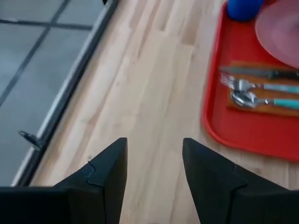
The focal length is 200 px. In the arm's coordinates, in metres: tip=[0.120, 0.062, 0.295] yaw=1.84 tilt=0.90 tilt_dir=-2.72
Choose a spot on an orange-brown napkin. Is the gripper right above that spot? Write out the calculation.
Orange-brown napkin: pixel (263, 109)
Spot straight below the gripper: (176, 207)
Gap right in the image ≈ 0.193 m
Gap up in the image ≈ 0.176 m
Image right, in the arm's axes = (cos(yaw), sin(yaw)) = (cos(1.84), sin(1.84)) = (-0.266, 0.964)
Image up, in the arm's axes = (-sin(yaw), cos(yaw)) = (-0.964, -0.266)
Move = gap right × image right + gap up × image up = 0.193 × (-0.266, 0.964) + 0.176 × (-0.964, -0.266) = (-0.221, 0.139) m
Goal = tip + move = (0.120, 0.062) + (-0.221, 0.139) = (-0.101, 0.201) m
Length of the move = √((-0.221)² + 0.139²) = 0.261 m
Lined up (within 0.02 m)? 0.261 ≥ 0.02, so no
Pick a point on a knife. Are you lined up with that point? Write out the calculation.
Knife: pixel (281, 74)
Spot straight below the gripper: (176, 207)
Gap right in the image ≈ 0.248 m
Gap up in the image ≈ 0.252 m
Image right, in the arm's axes = (cos(yaw), sin(yaw)) = (cos(1.84), sin(1.84)) = (-0.266, 0.964)
Image up, in the arm's axes = (-sin(yaw), cos(yaw)) = (-0.964, -0.266)
Move = gap right × image right + gap up × image up = 0.248 × (-0.266, 0.964) + 0.252 × (-0.964, -0.266) = (-0.309, 0.172) m
Goal = tip + move = (0.120, 0.062) + (-0.309, 0.172) = (-0.189, 0.234) m
Length of the move = √((-0.309)² + 0.172²) = 0.354 m
Lined up (within 0.02 m)? 0.354 ≥ 0.02, so no
